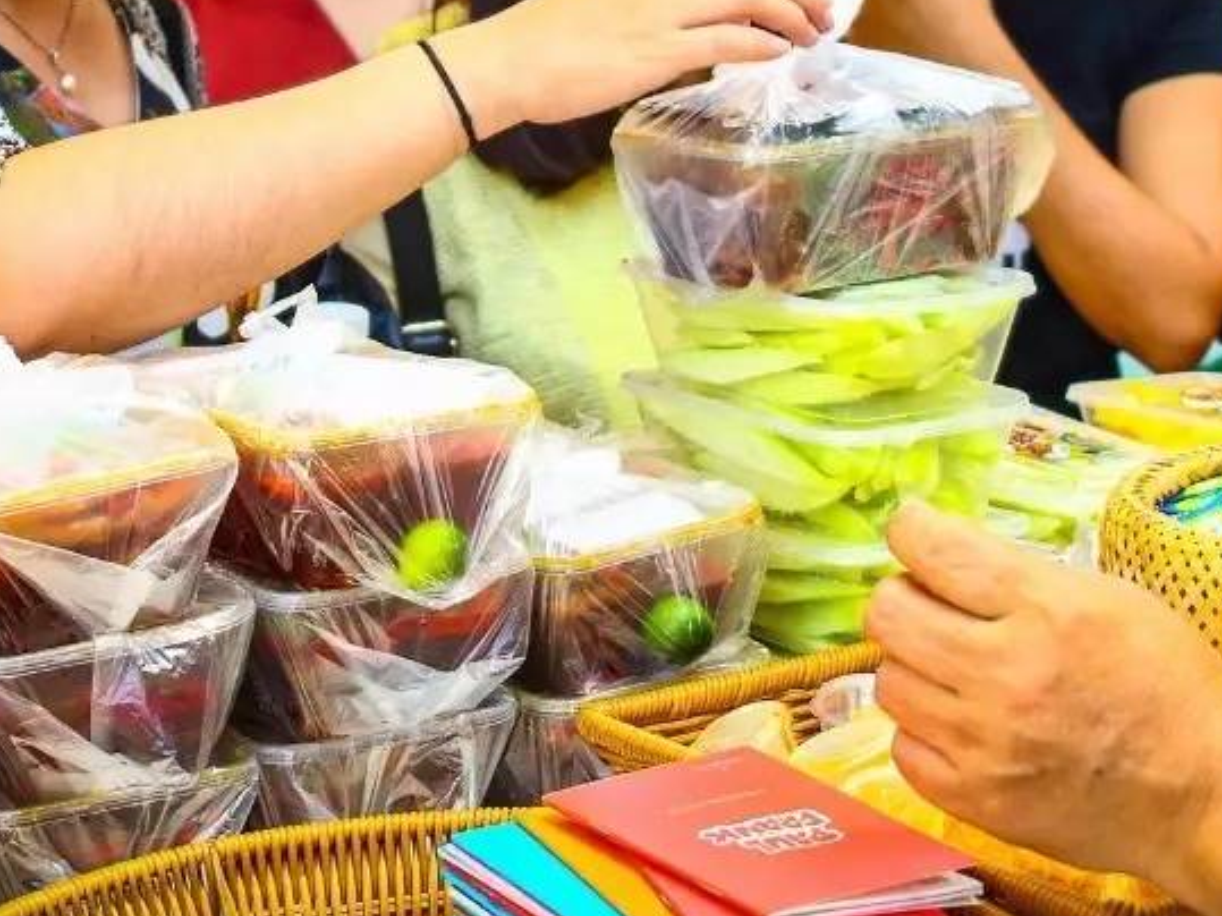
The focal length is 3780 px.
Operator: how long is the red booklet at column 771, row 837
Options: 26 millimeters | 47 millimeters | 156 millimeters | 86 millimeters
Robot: 156 millimeters
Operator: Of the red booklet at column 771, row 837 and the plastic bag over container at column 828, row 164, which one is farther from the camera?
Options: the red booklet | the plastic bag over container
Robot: the plastic bag over container
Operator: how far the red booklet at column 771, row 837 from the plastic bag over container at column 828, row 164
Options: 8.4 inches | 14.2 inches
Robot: 14.2 inches
